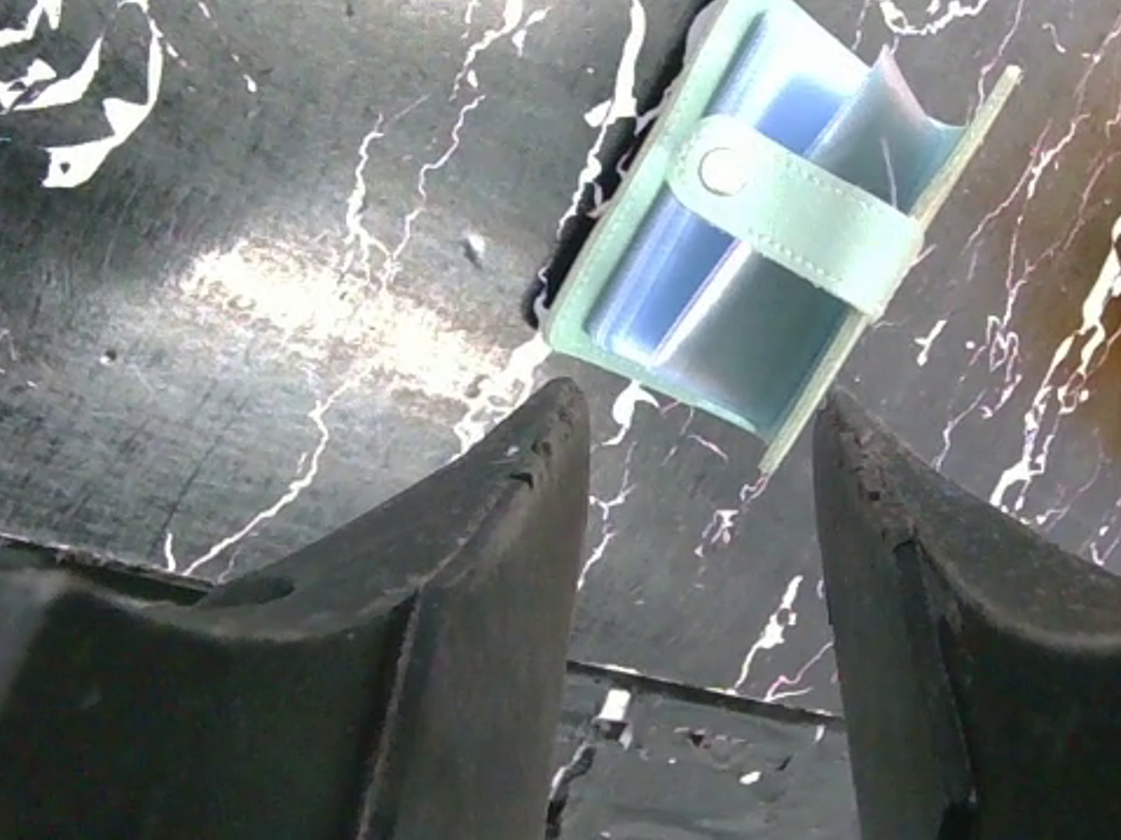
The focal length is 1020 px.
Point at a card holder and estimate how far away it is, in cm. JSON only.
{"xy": [768, 218], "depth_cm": 21.4}
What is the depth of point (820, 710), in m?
0.356
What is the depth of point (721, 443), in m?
0.294
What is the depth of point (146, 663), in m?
0.040
